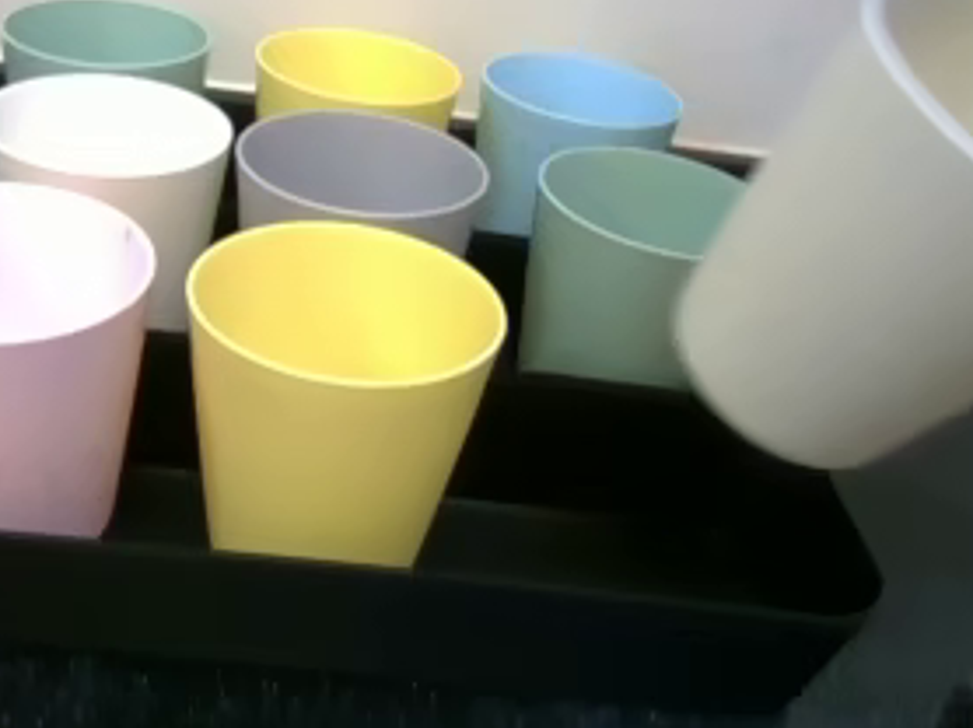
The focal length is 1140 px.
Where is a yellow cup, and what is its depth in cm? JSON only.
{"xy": [348, 323], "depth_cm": 30.2}
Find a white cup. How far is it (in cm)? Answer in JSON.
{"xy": [908, 274], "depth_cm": 19.6}
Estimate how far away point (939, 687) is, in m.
0.310
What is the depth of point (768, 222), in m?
0.218
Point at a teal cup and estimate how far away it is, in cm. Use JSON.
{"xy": [600, 334], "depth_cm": 33.9}
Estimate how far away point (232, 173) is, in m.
0.372
